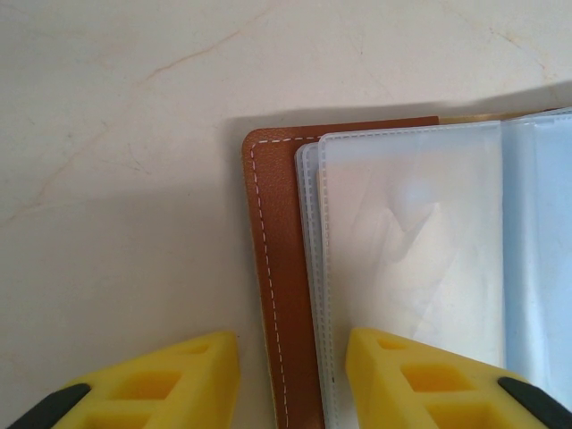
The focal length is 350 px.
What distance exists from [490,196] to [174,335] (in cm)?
9.7

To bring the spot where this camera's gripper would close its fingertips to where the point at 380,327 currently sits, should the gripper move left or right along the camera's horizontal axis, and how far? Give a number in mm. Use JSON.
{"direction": "right", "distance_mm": 24}

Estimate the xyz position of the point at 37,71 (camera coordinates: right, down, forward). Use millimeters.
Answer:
(-56, -32, 79)

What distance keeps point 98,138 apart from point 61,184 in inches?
0.54

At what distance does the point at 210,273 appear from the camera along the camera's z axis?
0.299 ft

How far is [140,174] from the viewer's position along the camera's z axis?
8.6 cm

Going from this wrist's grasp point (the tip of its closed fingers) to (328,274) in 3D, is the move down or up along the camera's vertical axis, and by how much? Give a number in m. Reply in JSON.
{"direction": "up", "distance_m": 0.019}

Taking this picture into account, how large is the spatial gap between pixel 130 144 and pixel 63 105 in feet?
0.055

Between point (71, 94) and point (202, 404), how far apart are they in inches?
2.89

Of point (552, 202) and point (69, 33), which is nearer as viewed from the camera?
point (69, 33)

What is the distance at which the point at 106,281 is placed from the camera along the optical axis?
84 millimetres

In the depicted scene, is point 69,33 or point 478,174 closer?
point 69,33

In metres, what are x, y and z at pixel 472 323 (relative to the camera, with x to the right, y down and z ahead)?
(0.056, 0.033, 0.105)

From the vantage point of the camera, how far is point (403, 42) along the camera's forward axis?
0.105 metres

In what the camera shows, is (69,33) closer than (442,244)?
Yes

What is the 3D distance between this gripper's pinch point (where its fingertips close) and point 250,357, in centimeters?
1.2

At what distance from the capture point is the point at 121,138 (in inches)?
3.31

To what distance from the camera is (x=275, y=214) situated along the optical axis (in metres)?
0.087

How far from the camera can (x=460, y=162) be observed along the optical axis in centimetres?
9.9

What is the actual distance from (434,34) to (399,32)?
0.013 metres

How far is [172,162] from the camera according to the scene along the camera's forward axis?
0.088 m

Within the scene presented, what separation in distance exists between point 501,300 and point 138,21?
0.420 feet

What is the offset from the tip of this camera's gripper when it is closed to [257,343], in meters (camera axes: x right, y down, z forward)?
(-0.009, 0.000, 0.002)

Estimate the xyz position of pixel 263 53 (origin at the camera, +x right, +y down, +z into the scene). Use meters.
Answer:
(-0.006, -0.043, 0.093)

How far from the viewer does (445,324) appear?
0.102 metres
